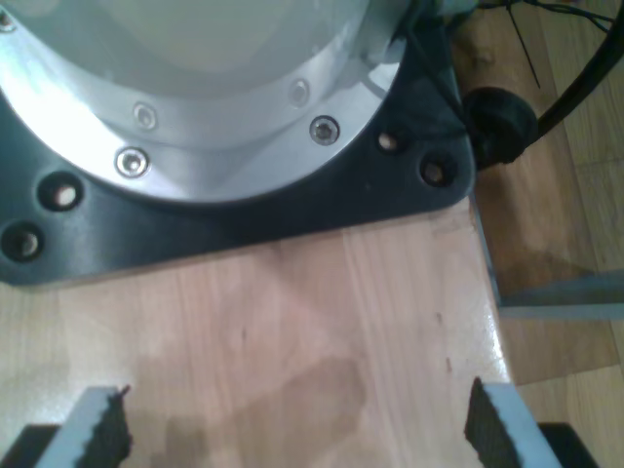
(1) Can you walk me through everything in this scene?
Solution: A round silver metal base with bolts sits on a black plate with holes in its corners, resting on a pale wooden surface. Two gripper fingertips poke in at the bottom left and bottom right. To the right, past the edge of the surface, there are black cables, a grey bar and a wood-look floor below.
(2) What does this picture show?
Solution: It shows a downward view of a bolted metal base on a black plate at the edge of a wooden surface, with a gripper's fingertips at the bottom of the frame.
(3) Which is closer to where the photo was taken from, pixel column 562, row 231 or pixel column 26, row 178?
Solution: pixel column 26, row 178
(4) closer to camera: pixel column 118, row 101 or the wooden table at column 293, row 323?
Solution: pixel column 118, row 101
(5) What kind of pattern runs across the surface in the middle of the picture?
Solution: Light wood grain
